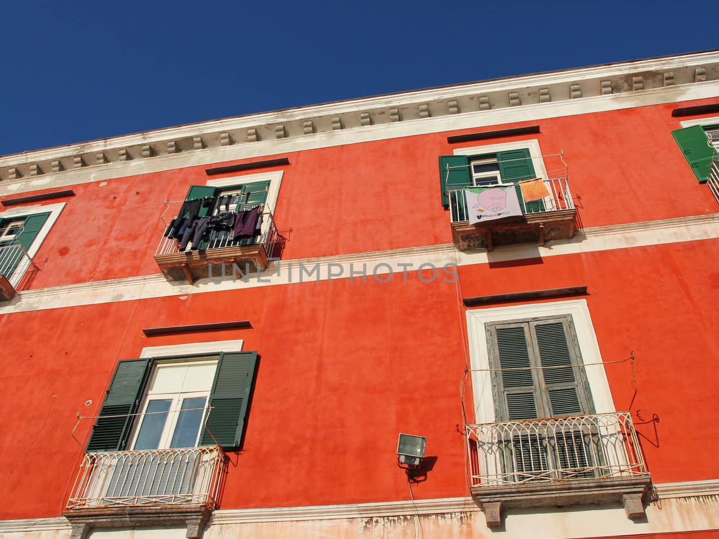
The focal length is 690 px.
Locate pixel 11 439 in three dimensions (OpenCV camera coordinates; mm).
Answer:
(-5066, 2482, 9805)

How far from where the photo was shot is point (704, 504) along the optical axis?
7494 mm

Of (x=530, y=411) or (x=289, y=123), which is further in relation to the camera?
(x=289, y=123)

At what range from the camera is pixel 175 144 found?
14843mm

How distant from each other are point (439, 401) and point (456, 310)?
160 cm

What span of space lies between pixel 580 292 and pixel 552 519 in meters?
3.52

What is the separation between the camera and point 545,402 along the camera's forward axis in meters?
8.73

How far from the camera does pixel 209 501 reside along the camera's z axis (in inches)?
327

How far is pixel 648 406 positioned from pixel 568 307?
5.95 ft

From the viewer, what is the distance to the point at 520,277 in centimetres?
1049

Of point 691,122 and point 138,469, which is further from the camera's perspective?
point 691,122

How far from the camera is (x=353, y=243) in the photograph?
1186cm

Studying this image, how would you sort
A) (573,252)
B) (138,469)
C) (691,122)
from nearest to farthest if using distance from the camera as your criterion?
(138,469) → (573,252) → (691,122)

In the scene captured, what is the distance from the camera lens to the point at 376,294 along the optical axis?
10683 mm

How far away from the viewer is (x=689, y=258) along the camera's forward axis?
1019cm

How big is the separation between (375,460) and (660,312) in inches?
173

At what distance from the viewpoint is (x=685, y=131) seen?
40.6 ft

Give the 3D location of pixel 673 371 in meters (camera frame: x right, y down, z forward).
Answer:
(3.94, 1.28, 8.80)

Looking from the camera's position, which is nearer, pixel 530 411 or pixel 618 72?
pixel 530 411

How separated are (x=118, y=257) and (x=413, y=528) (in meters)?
7.74

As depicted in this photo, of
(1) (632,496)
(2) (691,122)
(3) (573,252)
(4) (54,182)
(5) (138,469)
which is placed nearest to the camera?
(1) (632,496)

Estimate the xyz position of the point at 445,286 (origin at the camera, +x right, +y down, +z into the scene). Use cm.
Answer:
(131, 26, 1053)

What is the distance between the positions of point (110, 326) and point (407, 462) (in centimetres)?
569
